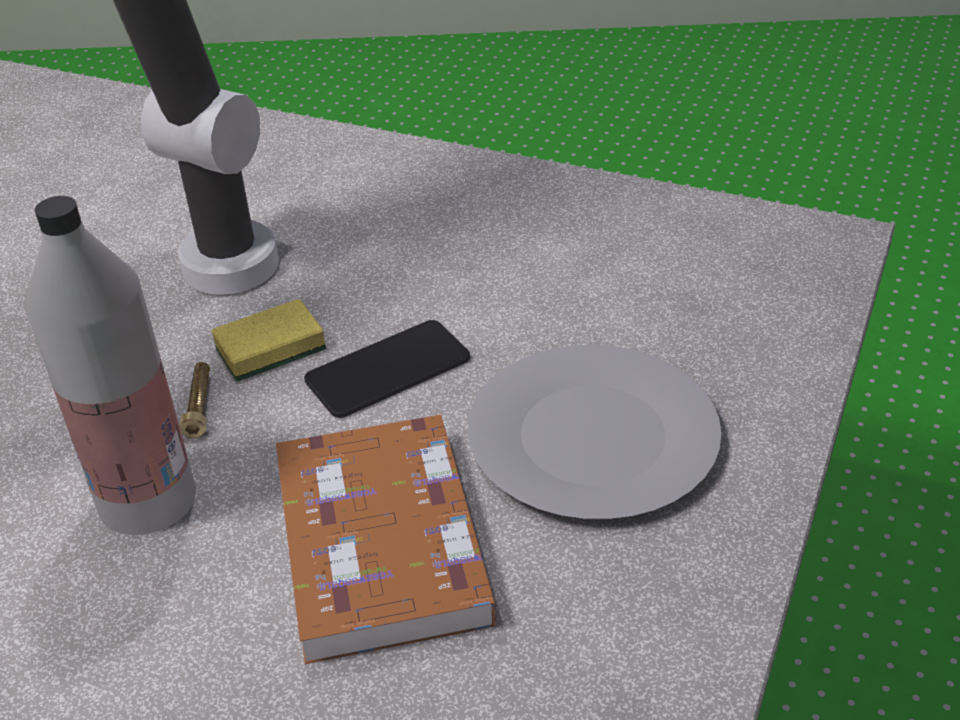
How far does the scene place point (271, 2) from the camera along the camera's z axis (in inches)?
129.08

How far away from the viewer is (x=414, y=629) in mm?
940

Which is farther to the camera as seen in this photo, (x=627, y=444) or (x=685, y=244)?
(x=685, y=244)

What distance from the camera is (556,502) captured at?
1.039 m

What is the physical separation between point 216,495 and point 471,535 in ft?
0.813

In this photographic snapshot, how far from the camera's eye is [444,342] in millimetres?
1220

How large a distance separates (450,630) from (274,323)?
1.368ft

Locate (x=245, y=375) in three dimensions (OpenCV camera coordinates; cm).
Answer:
(-23.5, 1.6, 119.7)

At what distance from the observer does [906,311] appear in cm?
232.3

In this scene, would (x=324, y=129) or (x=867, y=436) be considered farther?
(x=867, y=436)

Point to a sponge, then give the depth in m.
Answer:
(268, 339), 1.205 m

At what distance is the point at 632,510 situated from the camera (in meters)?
1.027

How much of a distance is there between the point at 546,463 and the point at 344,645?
0.261 m

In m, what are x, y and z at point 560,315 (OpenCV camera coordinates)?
(0.085, -0.047, 1.260)

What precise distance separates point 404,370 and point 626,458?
0.801ft

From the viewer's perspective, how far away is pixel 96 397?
0.942 meters

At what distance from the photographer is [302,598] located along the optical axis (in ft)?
3.107

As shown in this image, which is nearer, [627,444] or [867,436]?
[627,444]

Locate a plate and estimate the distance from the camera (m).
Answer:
(594,431), 1.118 m
